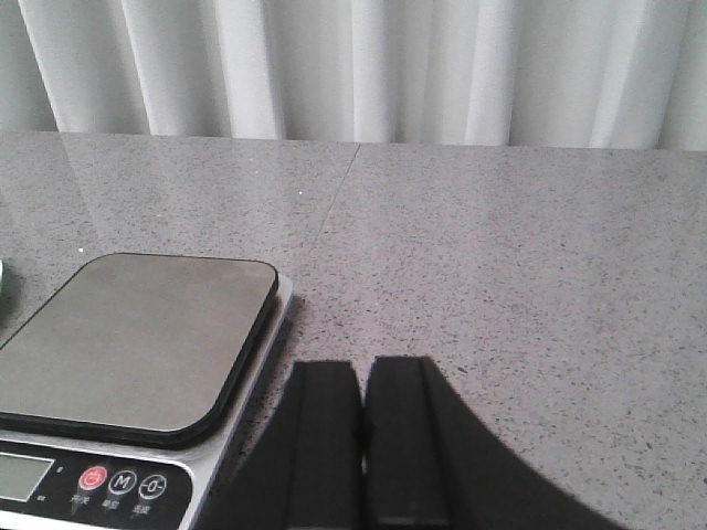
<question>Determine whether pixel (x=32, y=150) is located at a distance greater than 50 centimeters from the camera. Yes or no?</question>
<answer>yes</answer>
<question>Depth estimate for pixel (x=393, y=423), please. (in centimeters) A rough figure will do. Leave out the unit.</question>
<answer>9</answer>
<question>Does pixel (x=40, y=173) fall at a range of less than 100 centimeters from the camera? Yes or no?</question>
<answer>yes</answer>
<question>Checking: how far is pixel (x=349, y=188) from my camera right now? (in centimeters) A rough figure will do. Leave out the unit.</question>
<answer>54</answer>
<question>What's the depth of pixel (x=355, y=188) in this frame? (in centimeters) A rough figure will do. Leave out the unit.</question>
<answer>54</answer>
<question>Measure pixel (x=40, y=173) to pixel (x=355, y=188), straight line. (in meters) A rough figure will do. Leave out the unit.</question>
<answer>0.35</answer>
